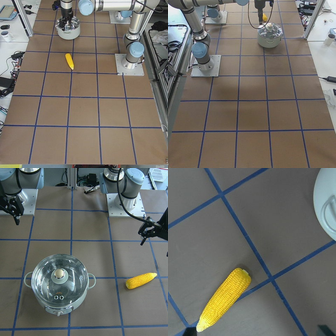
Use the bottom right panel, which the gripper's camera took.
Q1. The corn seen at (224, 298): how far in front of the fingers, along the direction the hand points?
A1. 10.7 inches

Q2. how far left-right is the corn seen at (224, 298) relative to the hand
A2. Left by 1.8 inches

